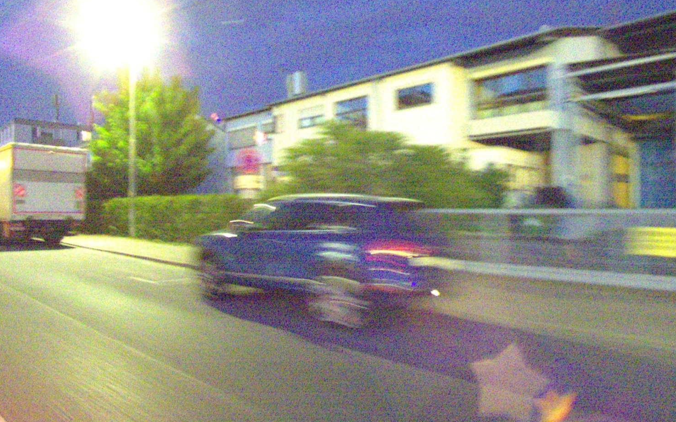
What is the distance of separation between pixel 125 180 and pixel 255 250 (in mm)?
18551

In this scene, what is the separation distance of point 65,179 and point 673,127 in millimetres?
32285

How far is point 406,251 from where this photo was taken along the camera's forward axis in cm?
549

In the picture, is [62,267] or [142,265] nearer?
[62,267]

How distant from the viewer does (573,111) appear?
2113cm

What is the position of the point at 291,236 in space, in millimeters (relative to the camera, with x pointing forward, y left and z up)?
(6351, 649, -340)

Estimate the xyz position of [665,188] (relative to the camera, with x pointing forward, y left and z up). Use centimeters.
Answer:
(2807, -1929, 135)

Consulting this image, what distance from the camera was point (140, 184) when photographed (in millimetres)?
22651

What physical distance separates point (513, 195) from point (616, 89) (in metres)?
7.16

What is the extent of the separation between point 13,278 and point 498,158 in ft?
62.2

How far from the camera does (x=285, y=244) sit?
6456 millimetres

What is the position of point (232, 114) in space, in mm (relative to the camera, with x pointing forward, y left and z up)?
(37203, 8764, 7768)

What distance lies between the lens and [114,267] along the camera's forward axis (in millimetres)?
11313

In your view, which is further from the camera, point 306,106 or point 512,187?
point 306,106

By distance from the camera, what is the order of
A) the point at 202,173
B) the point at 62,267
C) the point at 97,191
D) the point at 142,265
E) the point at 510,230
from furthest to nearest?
1. the point at 97,191
2. the point at 202,173
3. the point at 142,265
4. the point at 62,267
5. the point at 510,230

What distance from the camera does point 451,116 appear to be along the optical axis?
2249 cm

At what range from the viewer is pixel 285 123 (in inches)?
1210

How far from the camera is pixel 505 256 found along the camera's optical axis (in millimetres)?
9415

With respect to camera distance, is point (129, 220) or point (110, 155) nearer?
point (129, 220)

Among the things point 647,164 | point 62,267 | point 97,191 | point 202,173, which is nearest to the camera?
point 62,267

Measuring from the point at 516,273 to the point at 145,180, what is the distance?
62.2 feet

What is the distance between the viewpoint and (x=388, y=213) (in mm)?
5731

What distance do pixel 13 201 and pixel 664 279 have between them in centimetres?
1884
